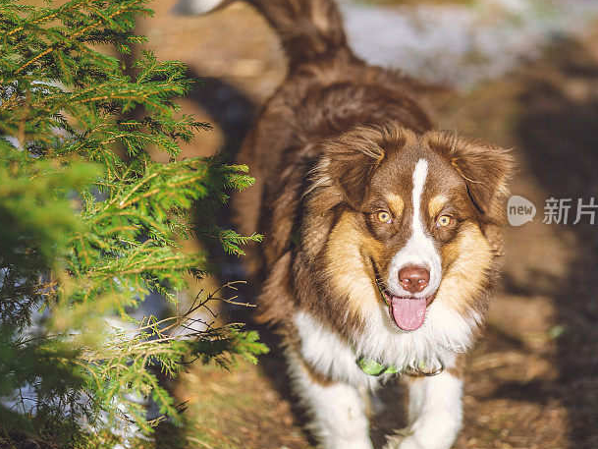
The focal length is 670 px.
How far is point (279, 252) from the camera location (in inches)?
142

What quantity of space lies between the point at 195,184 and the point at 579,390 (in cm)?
333

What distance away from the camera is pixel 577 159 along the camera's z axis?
7.23 m

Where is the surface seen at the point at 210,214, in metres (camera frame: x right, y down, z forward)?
(-0.33, -0.04, 2.57)

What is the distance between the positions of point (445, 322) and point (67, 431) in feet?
5.67

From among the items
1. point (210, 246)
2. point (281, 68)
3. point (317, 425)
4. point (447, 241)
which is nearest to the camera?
point (447, 241)

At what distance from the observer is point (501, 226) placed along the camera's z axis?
3324mm

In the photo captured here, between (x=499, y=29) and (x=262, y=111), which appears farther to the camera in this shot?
(x=499, y=29)

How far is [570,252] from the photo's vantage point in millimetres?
6186

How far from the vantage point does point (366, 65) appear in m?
4.51

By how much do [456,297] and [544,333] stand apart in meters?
2.30

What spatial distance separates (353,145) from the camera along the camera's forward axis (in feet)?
10.4

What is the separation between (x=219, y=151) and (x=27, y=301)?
2.88 feet

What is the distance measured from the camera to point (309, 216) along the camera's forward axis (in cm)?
322

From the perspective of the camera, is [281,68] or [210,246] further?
[281,68]

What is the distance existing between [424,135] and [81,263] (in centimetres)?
173

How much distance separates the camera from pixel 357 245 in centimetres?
309

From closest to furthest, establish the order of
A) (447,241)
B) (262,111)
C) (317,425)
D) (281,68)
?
1. (447,241)
2. (317,425)
3. (262,111)
4. (281,68)

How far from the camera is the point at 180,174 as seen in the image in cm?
230

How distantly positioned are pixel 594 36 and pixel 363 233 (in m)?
8.09

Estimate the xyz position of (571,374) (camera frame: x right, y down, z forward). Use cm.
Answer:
(191, 105, 463)

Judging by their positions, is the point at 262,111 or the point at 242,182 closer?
the point at 242,182

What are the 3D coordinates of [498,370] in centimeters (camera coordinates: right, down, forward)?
(142, 104, 476)
